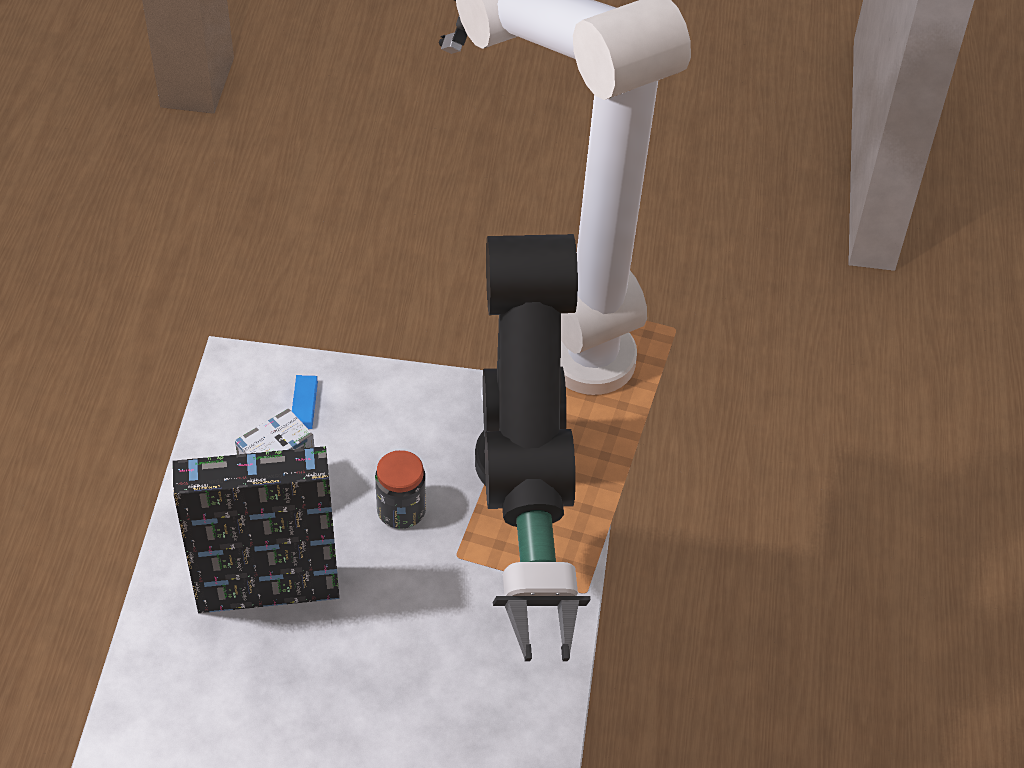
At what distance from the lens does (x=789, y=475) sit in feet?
12.591

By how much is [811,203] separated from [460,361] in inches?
39.25

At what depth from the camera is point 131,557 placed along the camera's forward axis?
365.8 centimetres

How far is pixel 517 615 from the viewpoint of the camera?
230.2 centimetres

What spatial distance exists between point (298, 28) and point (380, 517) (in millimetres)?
2386

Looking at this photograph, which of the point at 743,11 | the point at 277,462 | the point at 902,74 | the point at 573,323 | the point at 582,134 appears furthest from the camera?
the point at 743,11

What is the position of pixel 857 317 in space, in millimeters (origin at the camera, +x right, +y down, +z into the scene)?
(802, -154, 4127)

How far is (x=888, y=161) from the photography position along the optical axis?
3.952m

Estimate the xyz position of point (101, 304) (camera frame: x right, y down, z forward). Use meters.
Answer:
(-0.943, -0.183, 4.083)

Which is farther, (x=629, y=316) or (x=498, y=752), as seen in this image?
(x=629, y=316)

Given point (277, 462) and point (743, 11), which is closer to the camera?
point (277, 462)

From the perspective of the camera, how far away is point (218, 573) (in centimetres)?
246.7

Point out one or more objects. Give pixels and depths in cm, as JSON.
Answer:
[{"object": "box", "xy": [257, 528], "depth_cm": 239.6}]

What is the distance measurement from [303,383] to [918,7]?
1.616 metres

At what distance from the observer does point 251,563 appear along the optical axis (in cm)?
245.9

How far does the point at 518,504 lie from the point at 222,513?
1.288ft

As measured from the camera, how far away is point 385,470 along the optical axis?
257.5 cm

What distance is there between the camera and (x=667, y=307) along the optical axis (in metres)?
4.129
